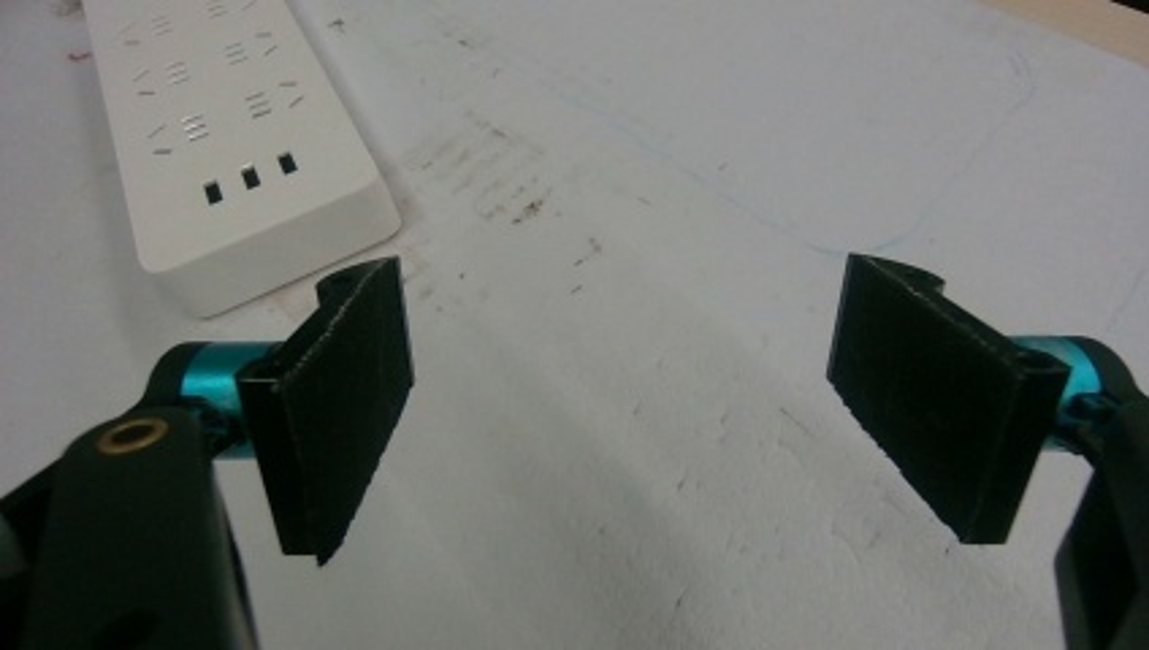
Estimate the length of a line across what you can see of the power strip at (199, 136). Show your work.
Real size: about 8.4 cm
Opposite edges: (124, 170), (327, 80)
Size in pixels = sqrt((327 - 124)^2 + (170 - 80)^2) = 222 px
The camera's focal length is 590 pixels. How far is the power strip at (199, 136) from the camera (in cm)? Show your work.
Depth = focal length * real size / size in pixels = 590 * 8.4 / 222 = 22.3 cm
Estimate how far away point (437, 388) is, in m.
0.20
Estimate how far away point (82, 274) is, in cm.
23.5
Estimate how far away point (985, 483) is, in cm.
7.7
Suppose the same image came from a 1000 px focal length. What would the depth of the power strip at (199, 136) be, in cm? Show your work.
Depth = focal length * real size / size in pixels = 1000 * 8.4 / 222 = 37.8 cm
